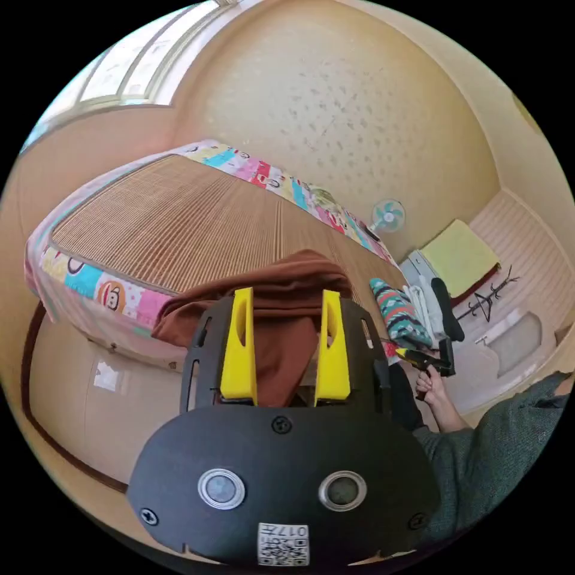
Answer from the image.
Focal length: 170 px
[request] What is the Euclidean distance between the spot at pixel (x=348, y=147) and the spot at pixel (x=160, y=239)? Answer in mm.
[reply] 2002 mm.
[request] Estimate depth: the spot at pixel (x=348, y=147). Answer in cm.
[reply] 135.5 cm.
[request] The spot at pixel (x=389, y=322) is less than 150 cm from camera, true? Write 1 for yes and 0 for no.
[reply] 1
